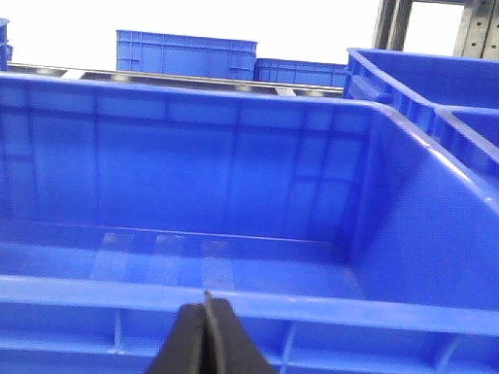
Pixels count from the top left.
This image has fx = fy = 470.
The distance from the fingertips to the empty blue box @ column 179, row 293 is 0.066 m.
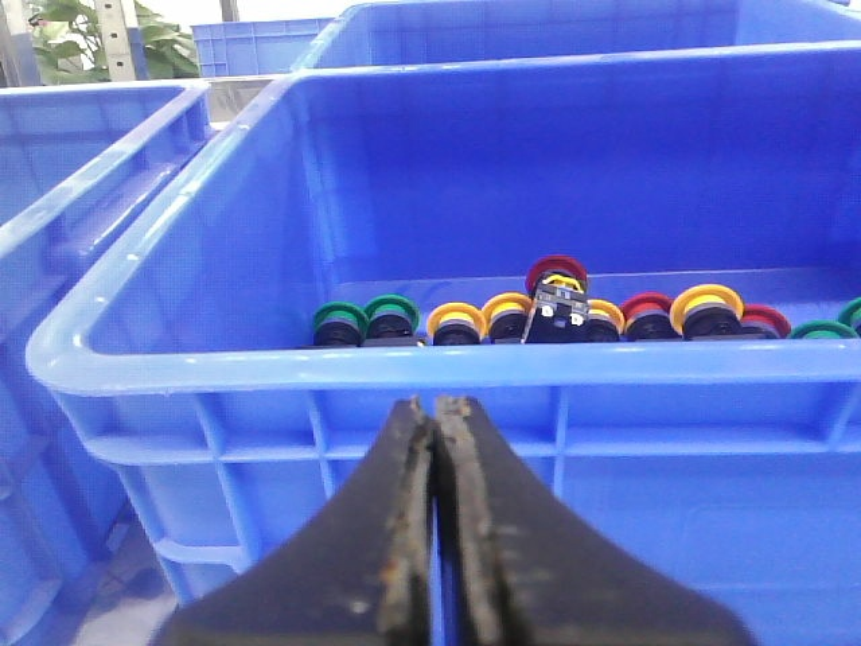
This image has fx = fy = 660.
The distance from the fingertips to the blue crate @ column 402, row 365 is 0.057 m.
